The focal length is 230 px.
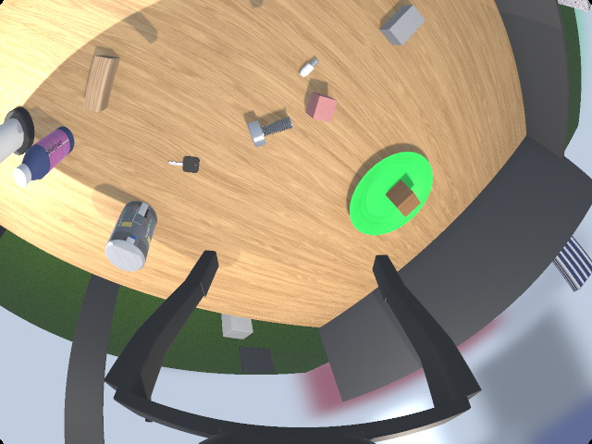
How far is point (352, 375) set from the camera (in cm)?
69.5

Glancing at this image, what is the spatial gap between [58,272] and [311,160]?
2465 mm

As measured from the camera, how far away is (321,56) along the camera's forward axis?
274mm

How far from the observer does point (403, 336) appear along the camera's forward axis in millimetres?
630

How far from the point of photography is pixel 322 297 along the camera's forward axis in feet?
2.37

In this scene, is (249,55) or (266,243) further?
(266,243)

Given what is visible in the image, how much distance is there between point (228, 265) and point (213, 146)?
0.29m

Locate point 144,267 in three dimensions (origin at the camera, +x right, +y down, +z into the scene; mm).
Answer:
(-361, 109, 455)

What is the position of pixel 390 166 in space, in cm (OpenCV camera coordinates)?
(19.3, -11.2, 42.9)

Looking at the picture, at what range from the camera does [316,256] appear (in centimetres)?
56.9

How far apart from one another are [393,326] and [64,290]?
2.86m

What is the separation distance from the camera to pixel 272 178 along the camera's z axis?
39.6 cm

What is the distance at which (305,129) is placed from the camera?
34.8 centimetres

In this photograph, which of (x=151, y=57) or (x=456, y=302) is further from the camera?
(x=456, y=302)

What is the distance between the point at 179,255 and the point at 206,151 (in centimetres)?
25.4

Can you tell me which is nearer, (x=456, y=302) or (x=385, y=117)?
(x=385, y=117)

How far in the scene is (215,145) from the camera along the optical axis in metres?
0.33
